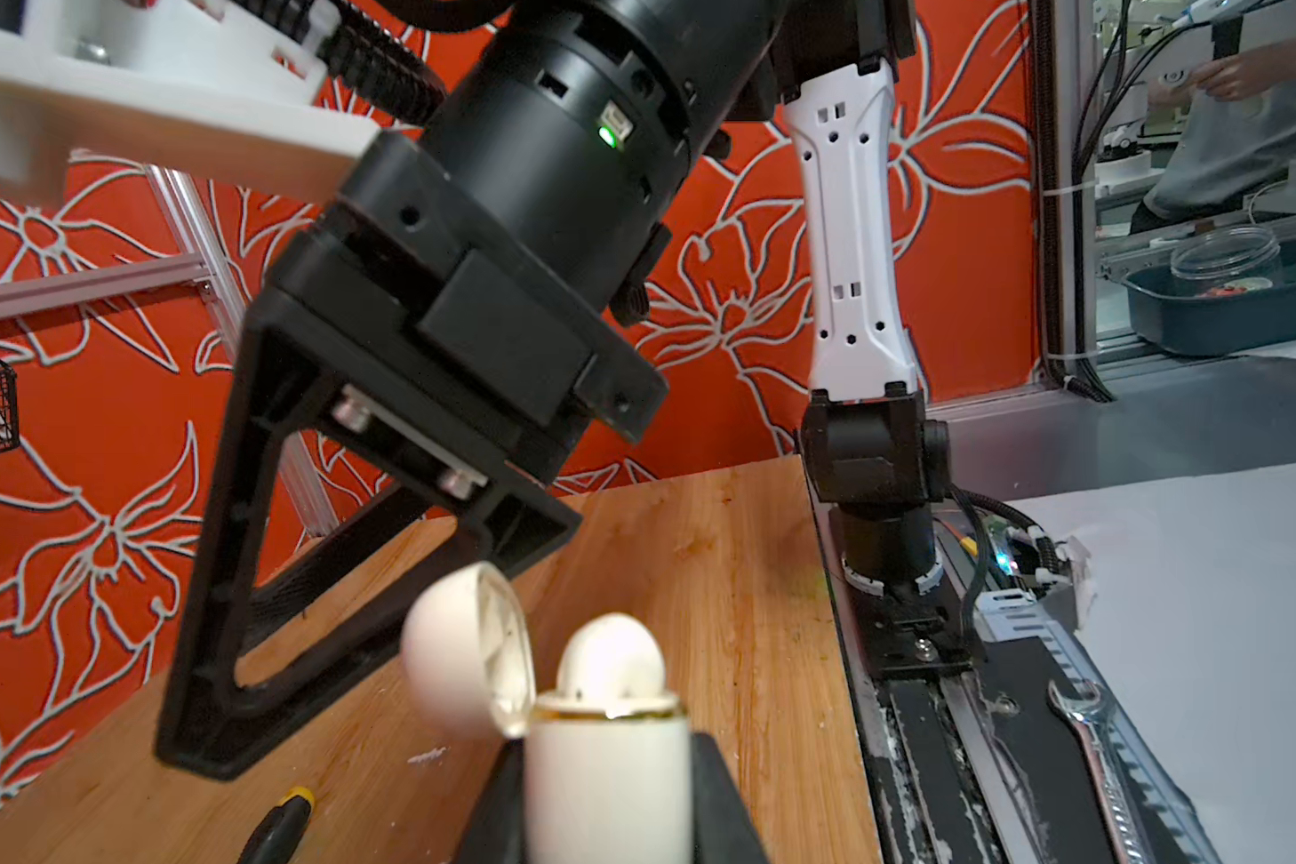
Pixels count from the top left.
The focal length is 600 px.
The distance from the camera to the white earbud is 78 mm.
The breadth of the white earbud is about 14 mm.
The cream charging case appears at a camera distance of 68 mm.
